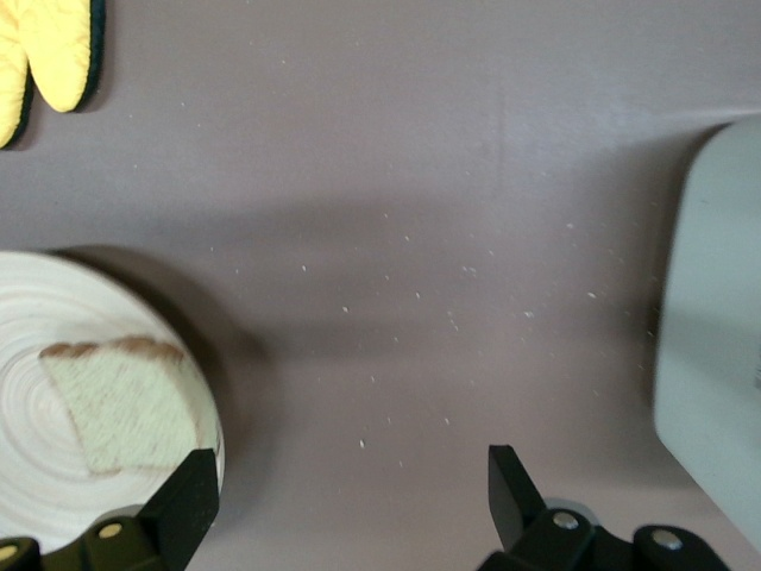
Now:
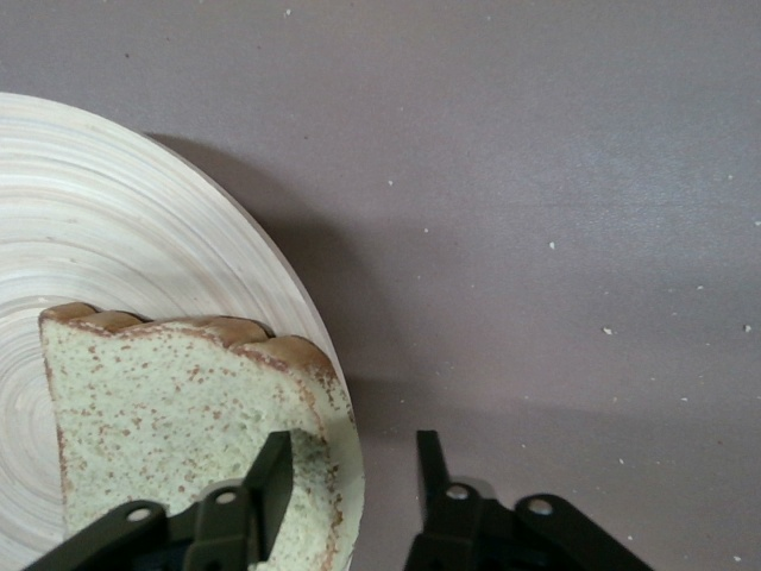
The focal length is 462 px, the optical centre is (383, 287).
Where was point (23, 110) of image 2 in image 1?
out of view
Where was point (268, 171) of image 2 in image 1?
[139, 252]
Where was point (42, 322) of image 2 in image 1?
[41, 358]
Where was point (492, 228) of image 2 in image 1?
[264, 258]
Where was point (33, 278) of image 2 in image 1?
[29, 337]
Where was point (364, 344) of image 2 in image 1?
[217, 333]
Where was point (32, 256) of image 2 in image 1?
[25, 325]
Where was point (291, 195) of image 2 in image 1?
[155, 262]
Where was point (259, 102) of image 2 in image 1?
[123, 216]
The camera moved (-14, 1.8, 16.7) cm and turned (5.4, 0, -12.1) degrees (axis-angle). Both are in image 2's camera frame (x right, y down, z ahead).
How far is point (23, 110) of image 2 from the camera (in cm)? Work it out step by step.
In image 1: out of view, so can't triangulate
Depth ≈ 16.6 cm
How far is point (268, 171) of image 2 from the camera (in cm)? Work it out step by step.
In image 1: (139, 252)
Lens distortion: small
Corrected for the turn = (139, 252) rotated by (-5.4, 0, 12.1) degrees = (149, 245)
Disparity in x = 149 − 268 = -119 px
Pixels from centre = 149 − 383 = -234 px
Depth = (focal length × move right − pixels from centre × move ahead) ÷ disparity = (462 × (-14) − (-234) × 16.7) ÷ (-119) = (-6468 − (-3907.8)) ÷ (-119) = -2560.2 ÷ (-119) = 21.5 cm
